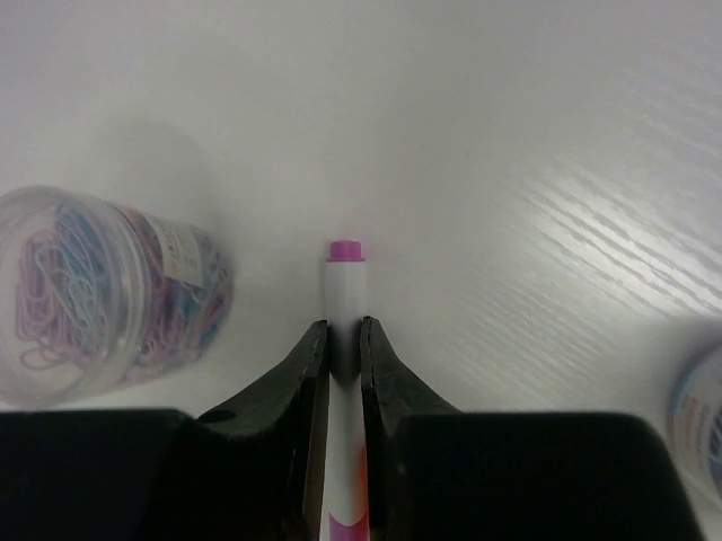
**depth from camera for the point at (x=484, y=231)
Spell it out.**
six inches

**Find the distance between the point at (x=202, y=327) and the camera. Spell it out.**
six inches

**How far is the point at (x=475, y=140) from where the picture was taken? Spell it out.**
six inches

